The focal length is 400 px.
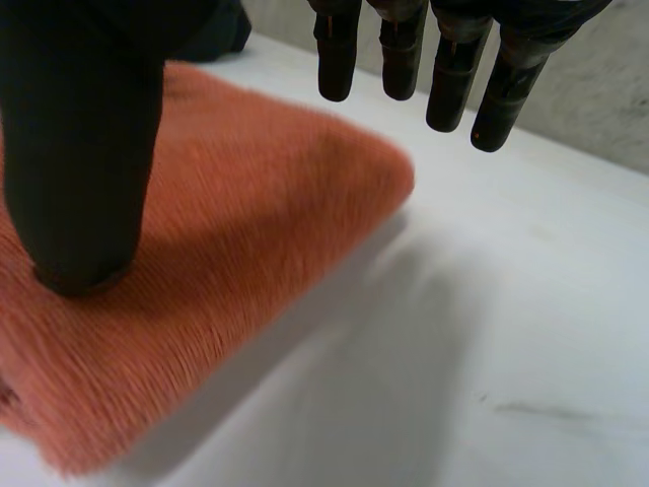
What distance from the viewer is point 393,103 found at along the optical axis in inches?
20.65

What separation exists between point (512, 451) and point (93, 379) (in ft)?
0.45

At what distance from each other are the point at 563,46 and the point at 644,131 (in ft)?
0.49

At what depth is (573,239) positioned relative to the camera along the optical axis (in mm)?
286

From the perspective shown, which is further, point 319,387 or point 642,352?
point 642,352

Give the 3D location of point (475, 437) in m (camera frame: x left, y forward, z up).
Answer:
(-0.054, 0.139, -0.069)

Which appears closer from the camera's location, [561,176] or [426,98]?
[561,176]

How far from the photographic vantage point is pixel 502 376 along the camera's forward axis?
0.17m

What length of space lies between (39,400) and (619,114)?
64.2 cm

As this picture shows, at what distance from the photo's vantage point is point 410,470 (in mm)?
125

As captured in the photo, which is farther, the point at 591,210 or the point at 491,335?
the point at 591,210

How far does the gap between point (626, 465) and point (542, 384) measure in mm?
35

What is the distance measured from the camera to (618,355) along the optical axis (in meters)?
0.19

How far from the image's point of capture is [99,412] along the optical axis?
0.10 m

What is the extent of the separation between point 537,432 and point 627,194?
1.248 feet

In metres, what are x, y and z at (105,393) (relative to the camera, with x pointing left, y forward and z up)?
(0.056, 0.103, -0.040)

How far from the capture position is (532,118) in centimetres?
56.8

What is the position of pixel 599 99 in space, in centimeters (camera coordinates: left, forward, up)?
(-36.2, 51.4, 18.2)

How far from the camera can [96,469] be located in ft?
0.34

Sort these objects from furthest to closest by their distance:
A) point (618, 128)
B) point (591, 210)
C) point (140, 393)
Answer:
point (618, 128)
point (591, 210)
point (140, 393)

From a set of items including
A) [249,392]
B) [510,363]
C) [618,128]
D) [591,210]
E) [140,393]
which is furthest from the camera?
[618,128]

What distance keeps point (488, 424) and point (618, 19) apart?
556 mm

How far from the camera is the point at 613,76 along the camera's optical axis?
498 mm
